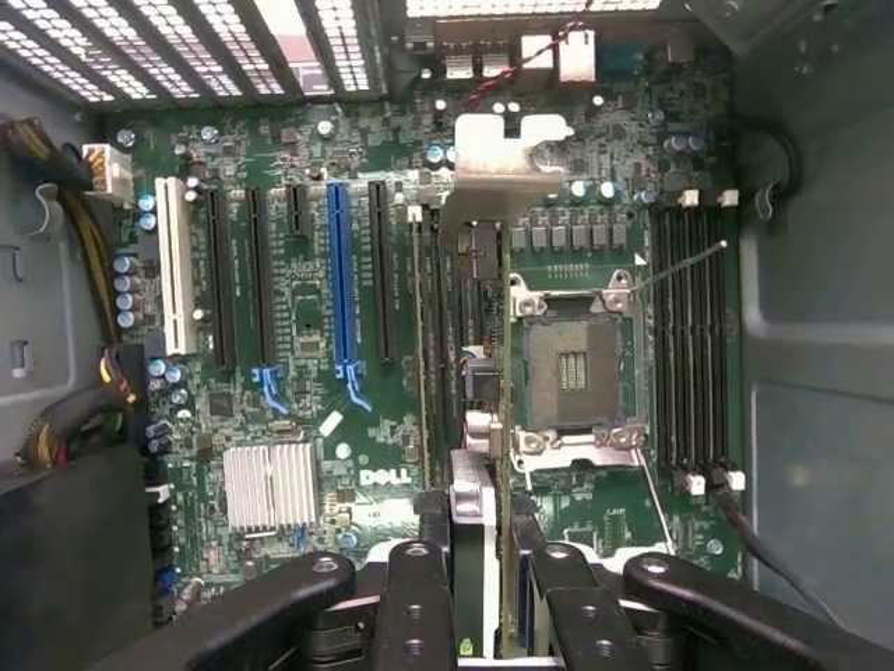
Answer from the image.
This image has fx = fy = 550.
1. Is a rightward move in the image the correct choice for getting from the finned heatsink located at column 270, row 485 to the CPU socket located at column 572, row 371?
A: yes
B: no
A
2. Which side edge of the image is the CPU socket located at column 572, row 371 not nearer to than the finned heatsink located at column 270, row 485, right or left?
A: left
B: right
A
